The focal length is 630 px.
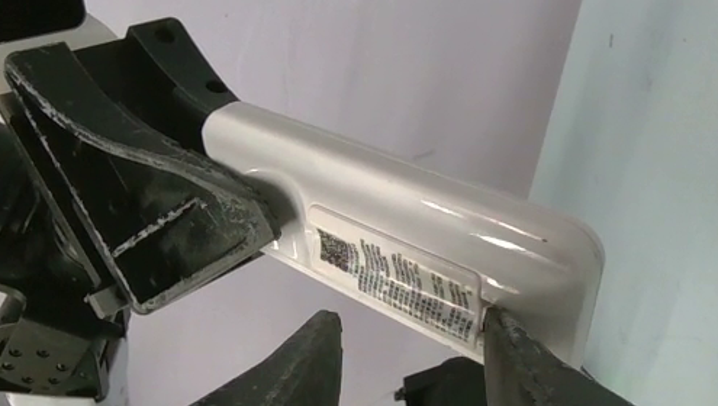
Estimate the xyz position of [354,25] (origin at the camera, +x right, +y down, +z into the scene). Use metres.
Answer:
(-0.003, -0.188, 0.684)

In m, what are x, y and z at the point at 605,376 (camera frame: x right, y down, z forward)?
(0.196, 0.138, 0.472)

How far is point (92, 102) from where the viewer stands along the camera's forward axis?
0.731ft

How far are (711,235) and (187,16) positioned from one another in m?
0.531

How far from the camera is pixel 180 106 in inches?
9.55

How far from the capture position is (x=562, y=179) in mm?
609

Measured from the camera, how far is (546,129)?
0.668 meters

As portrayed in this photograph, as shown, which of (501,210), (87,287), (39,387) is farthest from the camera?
(39,387)

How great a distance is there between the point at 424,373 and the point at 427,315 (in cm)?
32.3

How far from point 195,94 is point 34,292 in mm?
160

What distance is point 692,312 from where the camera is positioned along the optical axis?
387 millimetres

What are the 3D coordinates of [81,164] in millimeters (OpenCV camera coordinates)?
(-96, -13, 228)

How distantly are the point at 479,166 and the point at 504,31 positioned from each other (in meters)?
0.153

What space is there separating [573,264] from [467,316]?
0.098 ft

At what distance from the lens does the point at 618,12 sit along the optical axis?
0.561 meters

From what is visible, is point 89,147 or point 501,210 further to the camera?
point 89,147

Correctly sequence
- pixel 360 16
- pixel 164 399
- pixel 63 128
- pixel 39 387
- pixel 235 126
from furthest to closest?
pixel 164 399, pixel 360 16, pixel 39 387, pixel 63 128, pixel 235 126

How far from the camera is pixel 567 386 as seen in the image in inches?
3.56

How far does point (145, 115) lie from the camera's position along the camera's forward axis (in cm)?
25.1

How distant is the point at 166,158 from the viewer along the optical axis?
19.8cm

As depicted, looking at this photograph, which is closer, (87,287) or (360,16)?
(87,287)

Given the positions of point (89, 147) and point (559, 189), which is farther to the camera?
point (559, 189)

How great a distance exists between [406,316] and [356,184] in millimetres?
37
